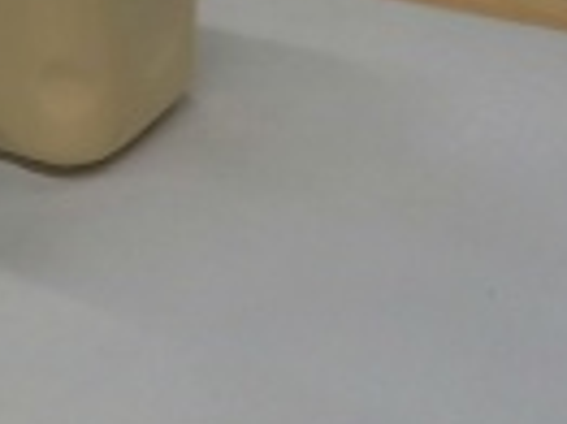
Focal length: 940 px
Input: Find the distance between pixel (153, 149) and the camera. Report lengths in millimeters. Reply in plain English.
Output: About 326 millimetres from the camera.
Input: Find the distance between pixel (93, 244) and the camera. Report lengths in millimeters. Reply in plain English.
Output: About 280 millimetres from the camera.
Input: Find the distance between pixel (322, 348) and the camera. Report lengths in millimeters. Reply in plain English.
Output: About 252 millimetres from the camera.
